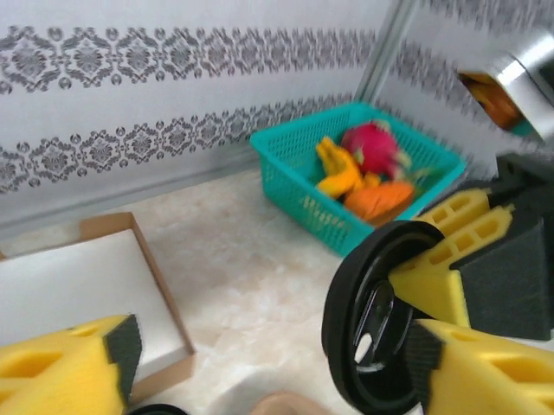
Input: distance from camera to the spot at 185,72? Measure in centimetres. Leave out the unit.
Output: 49.1
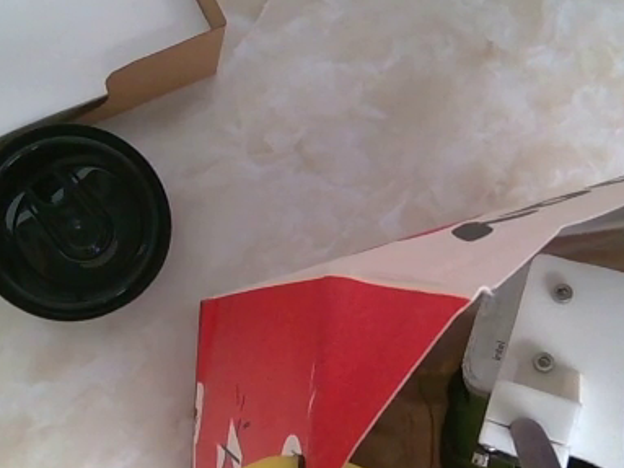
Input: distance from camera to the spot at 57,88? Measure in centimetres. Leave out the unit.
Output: 30.4
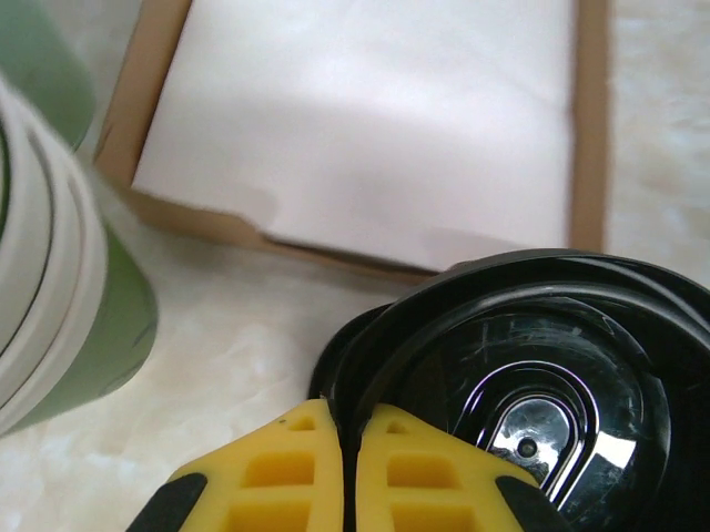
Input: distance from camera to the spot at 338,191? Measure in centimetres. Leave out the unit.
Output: 19.8
